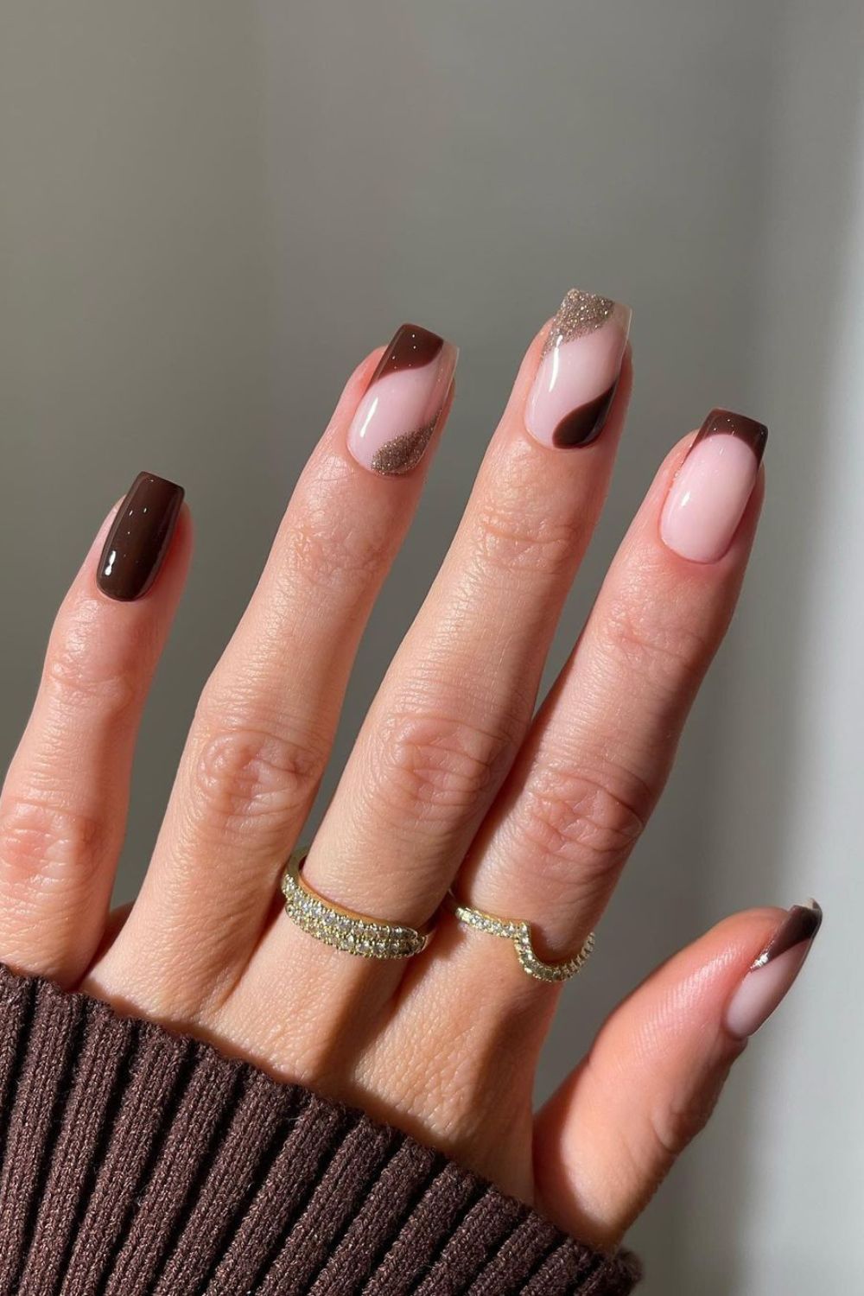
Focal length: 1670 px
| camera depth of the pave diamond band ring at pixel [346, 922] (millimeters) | 200 |
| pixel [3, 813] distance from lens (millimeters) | 215 |
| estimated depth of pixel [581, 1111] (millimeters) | 212 |
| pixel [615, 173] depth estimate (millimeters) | 260 |
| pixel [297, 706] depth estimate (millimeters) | 205 |
